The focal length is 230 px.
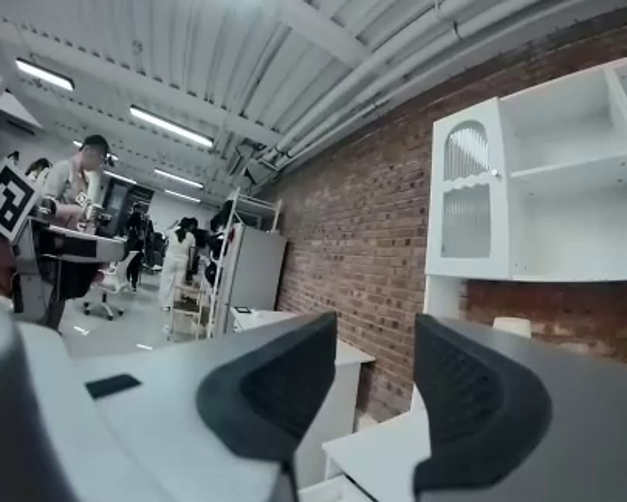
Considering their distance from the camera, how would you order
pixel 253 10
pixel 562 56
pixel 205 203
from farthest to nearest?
pixel 205 203, pixel 253 10, pixel 562 56

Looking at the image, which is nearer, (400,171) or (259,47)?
(400,171)

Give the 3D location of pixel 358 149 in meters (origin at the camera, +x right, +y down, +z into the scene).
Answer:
(0.381, -0.912, 1.948)

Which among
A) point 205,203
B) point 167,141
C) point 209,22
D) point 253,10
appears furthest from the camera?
point 205,203

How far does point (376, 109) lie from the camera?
170.8 cm

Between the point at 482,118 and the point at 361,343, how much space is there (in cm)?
143.9

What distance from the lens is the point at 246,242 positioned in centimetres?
262.9

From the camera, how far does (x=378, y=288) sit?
144.3cm

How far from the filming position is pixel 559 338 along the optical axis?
0.547 metres

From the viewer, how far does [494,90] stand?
0.814 metres

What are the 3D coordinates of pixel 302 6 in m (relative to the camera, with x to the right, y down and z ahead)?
(-0.197, -1.662, 1.124)

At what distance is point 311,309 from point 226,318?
1001 millimetres

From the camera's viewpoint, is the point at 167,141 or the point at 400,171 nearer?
the point at 400,171

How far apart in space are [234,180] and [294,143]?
2.422 metres

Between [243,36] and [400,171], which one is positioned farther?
[243,36]

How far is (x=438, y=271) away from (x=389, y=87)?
4.896ft

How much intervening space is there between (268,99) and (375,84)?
1.607 m

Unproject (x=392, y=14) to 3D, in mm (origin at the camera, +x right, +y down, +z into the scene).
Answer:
(454, -1633, 1046)

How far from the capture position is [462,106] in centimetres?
100.8

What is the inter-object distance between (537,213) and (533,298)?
1.102ft

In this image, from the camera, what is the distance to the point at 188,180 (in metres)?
5.085

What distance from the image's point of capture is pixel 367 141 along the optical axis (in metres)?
1.843

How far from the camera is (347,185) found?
6.520 ft
